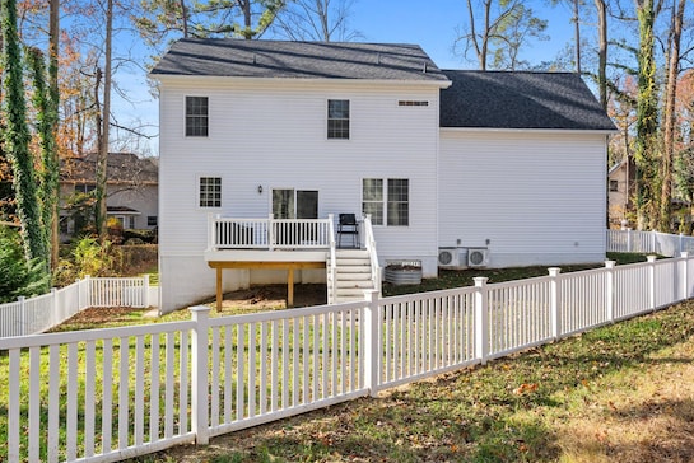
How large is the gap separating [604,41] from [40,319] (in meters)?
24.6

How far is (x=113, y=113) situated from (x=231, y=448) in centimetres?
2214

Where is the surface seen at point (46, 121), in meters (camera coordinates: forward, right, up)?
(14.94, -9.27, 3.40)

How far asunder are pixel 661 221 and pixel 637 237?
173 cm

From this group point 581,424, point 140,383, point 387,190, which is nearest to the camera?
point 140,383

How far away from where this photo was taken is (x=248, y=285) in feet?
46.8

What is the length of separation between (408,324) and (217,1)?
22674mm

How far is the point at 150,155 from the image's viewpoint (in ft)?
122

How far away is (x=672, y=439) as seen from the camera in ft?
13.8

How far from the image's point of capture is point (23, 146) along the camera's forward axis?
13727 millimetres

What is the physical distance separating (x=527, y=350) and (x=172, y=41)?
22.6m

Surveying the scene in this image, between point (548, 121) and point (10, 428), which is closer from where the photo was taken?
point (10, 428)

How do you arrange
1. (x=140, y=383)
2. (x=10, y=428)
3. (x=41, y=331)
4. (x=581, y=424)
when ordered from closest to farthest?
(x=10, y=428)
(x=140, y=383)
(x=581, y=424)
(x=41, y=331)

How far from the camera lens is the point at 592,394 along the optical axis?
5368 millimetres

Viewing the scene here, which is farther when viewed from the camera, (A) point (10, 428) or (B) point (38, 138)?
(B) point (38, 138)

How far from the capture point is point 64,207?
24.7 m

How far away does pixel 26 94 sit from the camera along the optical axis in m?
14.5

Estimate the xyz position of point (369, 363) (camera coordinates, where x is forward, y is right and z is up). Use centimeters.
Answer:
(531, 24, -142)

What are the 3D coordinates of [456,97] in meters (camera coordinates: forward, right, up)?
(17.05, 3.77, 4.63)

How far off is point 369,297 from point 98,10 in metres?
20.8

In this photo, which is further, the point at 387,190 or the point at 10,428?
the point at 387,190

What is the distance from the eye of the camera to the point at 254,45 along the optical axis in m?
16.3

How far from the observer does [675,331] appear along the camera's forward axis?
8203mm
